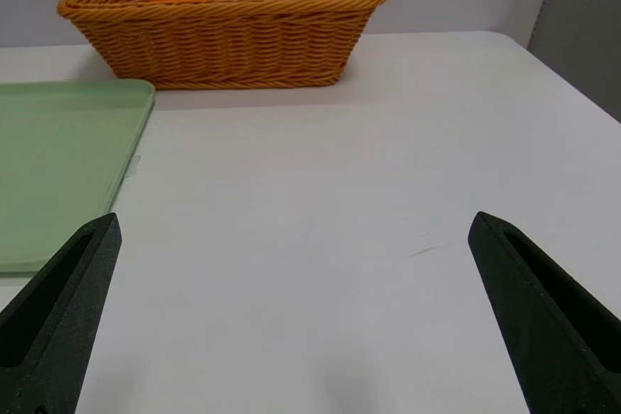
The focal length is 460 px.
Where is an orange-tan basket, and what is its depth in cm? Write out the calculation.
Pixel: (232, 42)
Edges: (88, 39), (357, 39)
Span in pixels = 357 − 88 = 269 px
True span ≈ 24.3 cm
Depth = focal length × true span / span in pixels = 460 × 24.3 / 269 = 41.6 cm
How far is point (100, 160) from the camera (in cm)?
36.3
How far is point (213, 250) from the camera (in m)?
0.280
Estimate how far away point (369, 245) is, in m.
0.278
